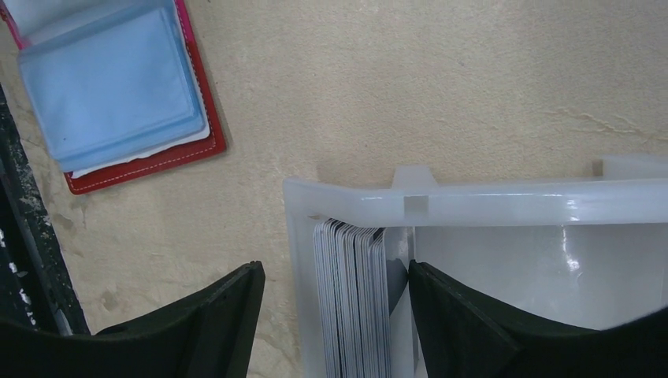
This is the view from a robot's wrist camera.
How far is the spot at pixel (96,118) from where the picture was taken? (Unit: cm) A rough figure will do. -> ~18 cm
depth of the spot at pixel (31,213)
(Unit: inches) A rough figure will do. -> ~9 in
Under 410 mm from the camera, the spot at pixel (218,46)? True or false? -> True
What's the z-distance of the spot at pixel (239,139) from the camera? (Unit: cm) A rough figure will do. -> ~18 cm
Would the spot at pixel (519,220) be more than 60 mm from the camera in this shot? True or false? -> True
